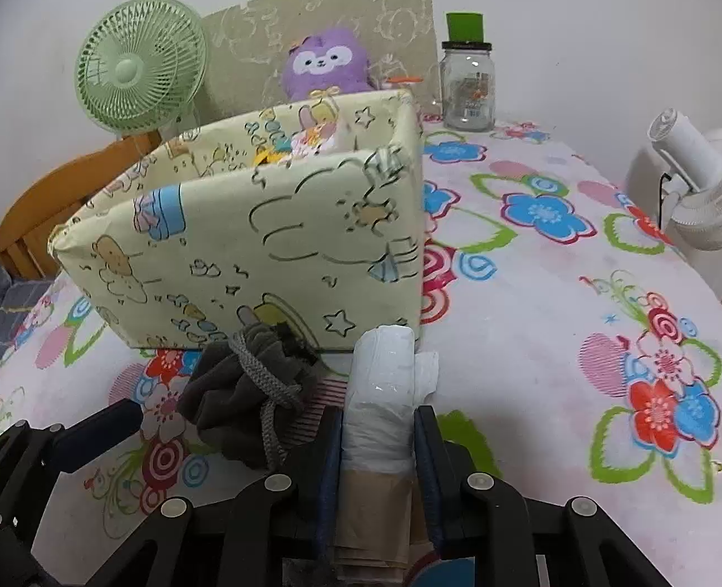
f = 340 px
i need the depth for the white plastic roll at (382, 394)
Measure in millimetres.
113 millimetres
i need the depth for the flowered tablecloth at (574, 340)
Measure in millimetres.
150 millimetres
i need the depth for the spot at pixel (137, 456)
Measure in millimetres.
135 millimetres
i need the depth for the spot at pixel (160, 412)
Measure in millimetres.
153 millimetres
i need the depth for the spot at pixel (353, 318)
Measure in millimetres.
145 millimetres
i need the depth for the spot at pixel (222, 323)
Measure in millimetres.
155 millimetres
